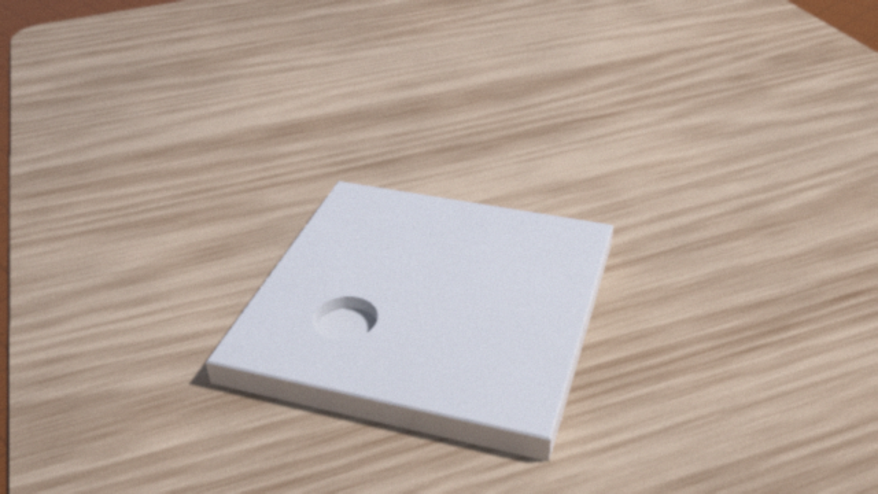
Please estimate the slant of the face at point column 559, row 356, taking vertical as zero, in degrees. 90°
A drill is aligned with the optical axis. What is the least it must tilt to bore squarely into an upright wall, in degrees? 38°
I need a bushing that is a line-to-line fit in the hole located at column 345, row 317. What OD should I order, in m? 0.02 m
